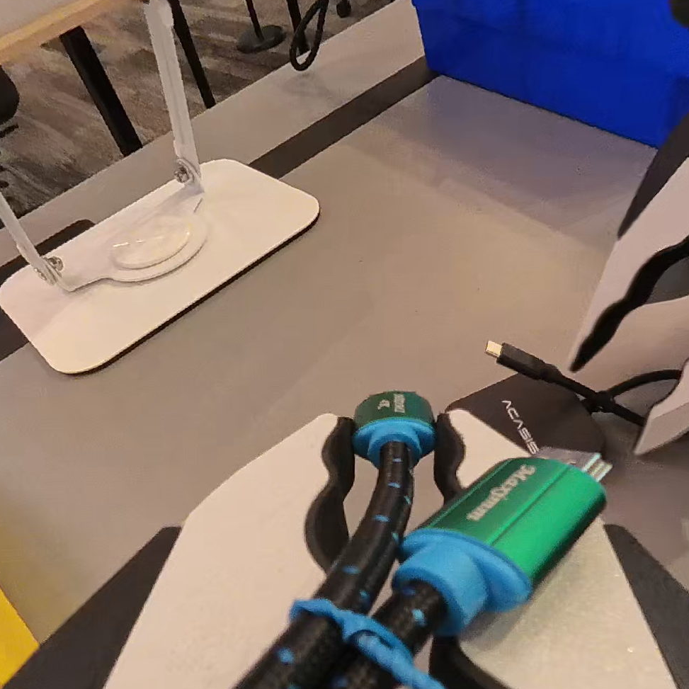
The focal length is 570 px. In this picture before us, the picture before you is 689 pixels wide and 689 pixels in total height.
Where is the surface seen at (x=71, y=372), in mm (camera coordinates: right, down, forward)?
(-175, 25, 392)

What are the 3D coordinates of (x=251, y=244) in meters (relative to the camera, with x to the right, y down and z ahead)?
(-0.066, -0.064, 0.454)

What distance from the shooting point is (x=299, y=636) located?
0.06 m

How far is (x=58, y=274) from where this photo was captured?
453 millimetres

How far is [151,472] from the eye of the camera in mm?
317

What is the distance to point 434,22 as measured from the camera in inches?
22.35

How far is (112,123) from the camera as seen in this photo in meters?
2.03

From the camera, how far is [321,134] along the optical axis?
1.863 feet

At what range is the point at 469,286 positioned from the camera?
36.8 centimetres

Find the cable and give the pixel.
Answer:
[378, 520]

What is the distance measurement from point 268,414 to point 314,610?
266 millimetres

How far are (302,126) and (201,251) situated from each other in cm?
19.1

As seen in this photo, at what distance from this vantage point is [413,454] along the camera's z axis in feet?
0.38
